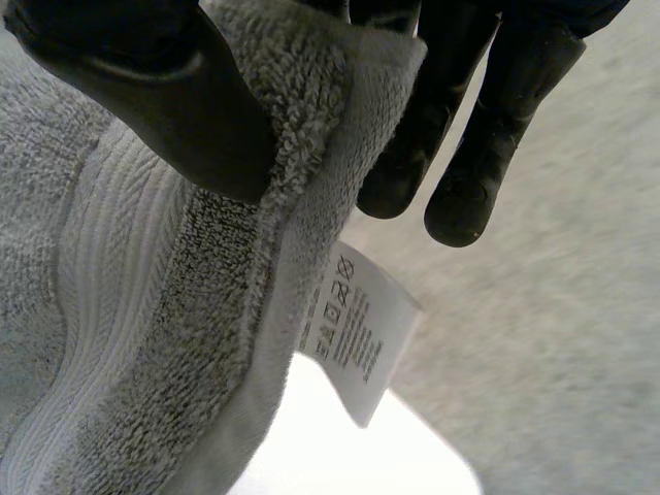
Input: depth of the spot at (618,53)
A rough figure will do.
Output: 55 cm
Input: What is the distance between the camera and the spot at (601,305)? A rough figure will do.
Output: 59 cm
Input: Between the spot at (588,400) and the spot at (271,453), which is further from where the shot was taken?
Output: The spot at (588,400)
